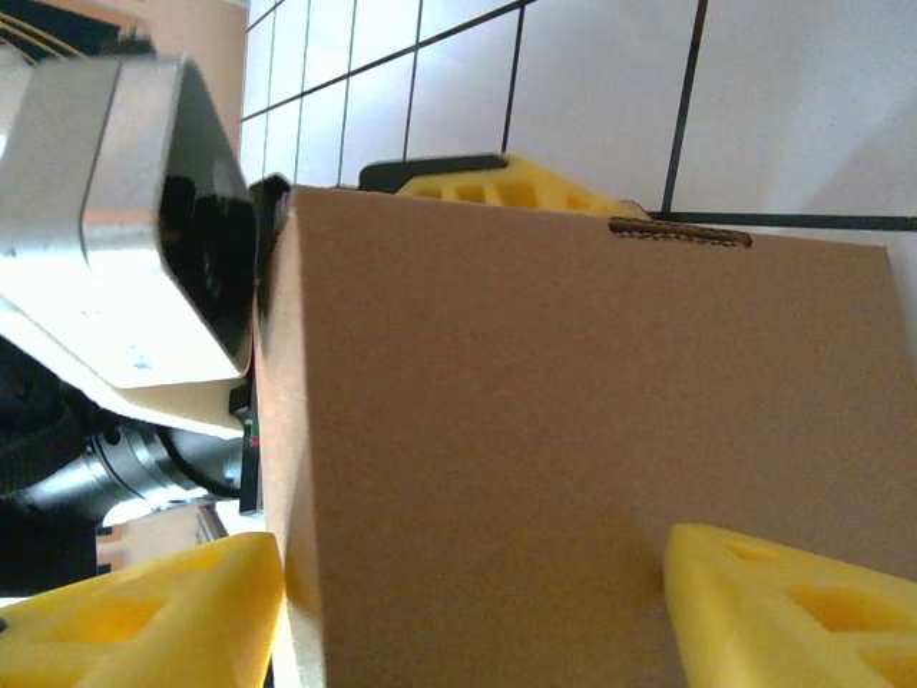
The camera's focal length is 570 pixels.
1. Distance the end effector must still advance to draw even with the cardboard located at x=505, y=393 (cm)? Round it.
1 cm
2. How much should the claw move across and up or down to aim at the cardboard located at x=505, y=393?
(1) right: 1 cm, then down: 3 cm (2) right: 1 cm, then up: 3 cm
2
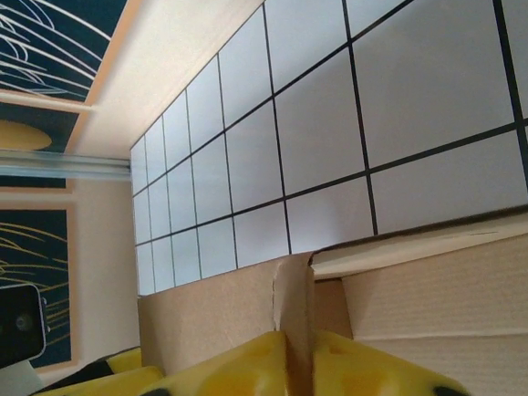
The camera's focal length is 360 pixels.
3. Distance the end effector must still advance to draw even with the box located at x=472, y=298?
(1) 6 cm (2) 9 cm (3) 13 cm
2
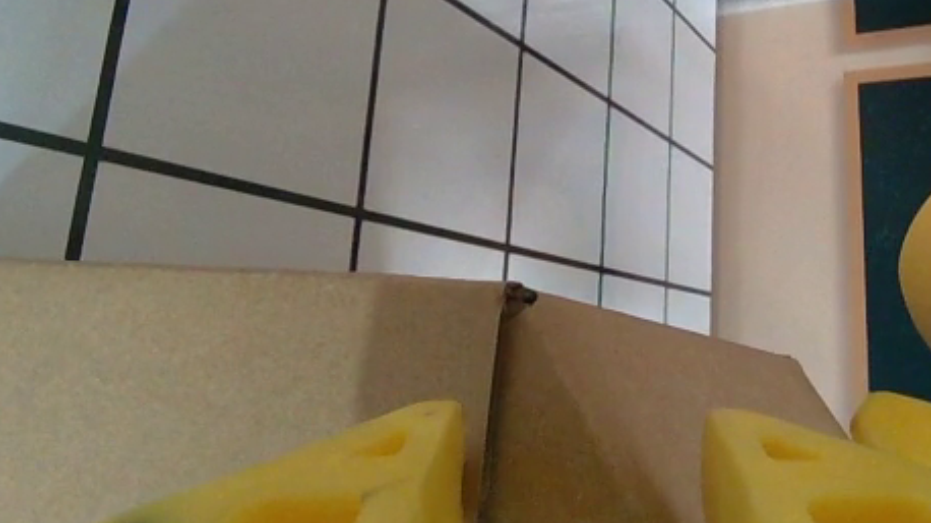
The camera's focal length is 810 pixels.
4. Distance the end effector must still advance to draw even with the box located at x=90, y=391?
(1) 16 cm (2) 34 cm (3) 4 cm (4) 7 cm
3
